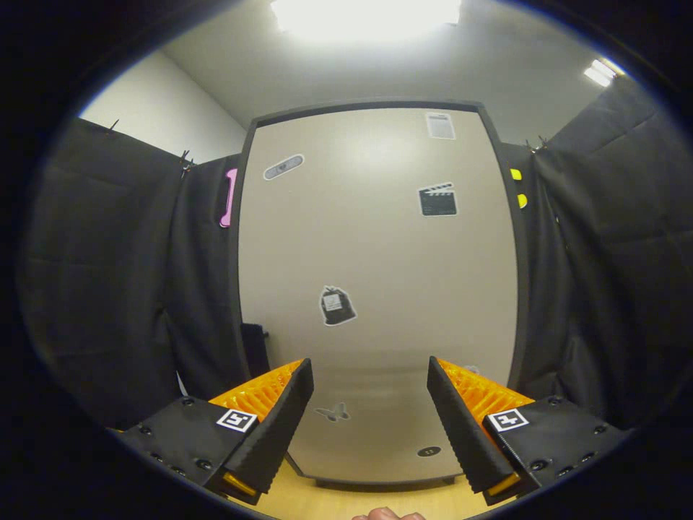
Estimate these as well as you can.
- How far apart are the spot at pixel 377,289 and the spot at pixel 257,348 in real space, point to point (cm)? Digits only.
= 12.3
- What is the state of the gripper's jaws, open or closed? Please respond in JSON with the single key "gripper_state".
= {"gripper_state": "open"}
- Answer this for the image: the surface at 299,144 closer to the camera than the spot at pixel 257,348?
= no
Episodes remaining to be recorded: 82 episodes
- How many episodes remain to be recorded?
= There are 82 episodes remaining to be recorded.
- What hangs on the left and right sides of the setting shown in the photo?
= Dark fabric curtains hang on both sides of the setting.
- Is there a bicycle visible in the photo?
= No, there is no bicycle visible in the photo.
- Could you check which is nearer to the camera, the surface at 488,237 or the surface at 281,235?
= surface at 488,237
